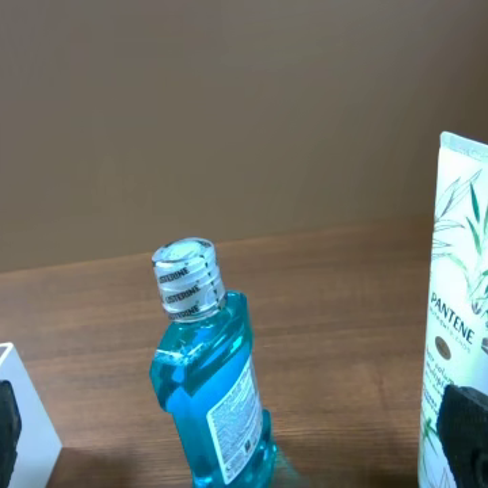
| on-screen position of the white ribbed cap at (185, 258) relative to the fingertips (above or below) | Above. |
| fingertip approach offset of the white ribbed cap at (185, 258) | 11 centimetres. |
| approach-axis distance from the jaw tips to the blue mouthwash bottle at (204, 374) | 9 centimetres. |
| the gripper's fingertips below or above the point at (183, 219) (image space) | Below. |
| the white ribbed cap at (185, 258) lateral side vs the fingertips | Left. |
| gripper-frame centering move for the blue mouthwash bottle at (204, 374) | Left: 2 centimetres, down: 7 centimetres. |
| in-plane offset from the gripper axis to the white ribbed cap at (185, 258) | Left: 3 centimetres, down: 2 centimetres. |
